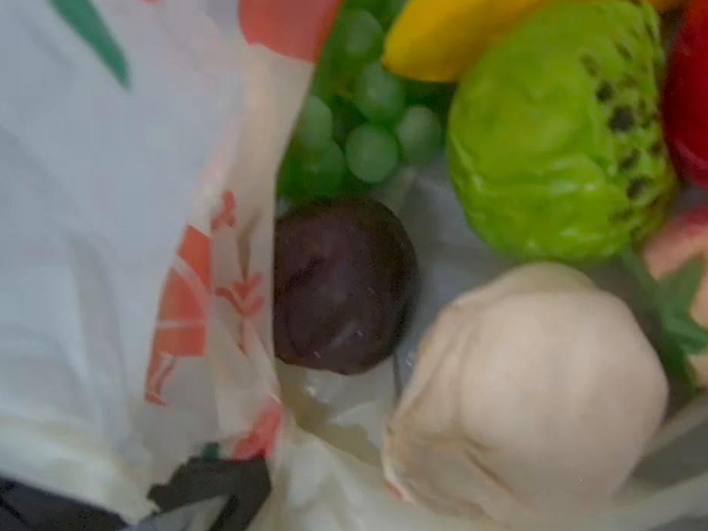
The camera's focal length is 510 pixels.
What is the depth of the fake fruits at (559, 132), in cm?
13.6
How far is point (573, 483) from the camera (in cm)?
12.9
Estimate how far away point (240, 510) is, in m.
0.169
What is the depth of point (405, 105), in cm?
17.6
